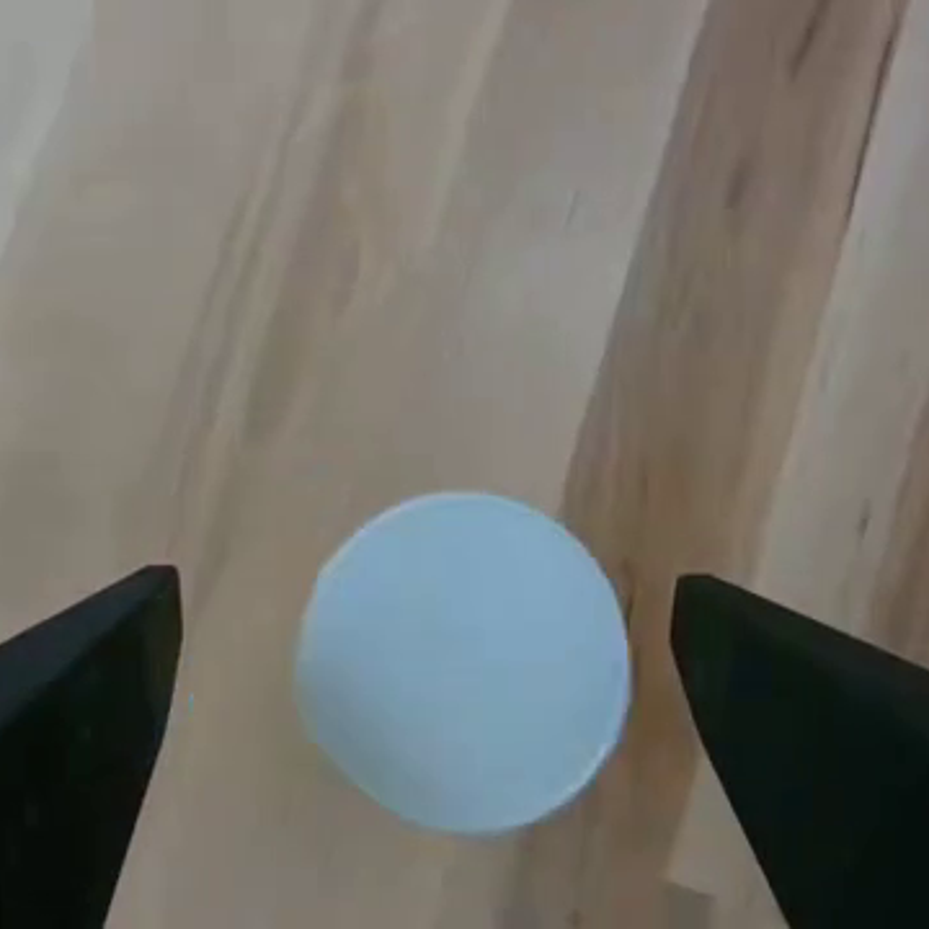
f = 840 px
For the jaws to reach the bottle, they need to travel 0.3 cm to the right, 0.7 cm down and 0.0 cm forward.
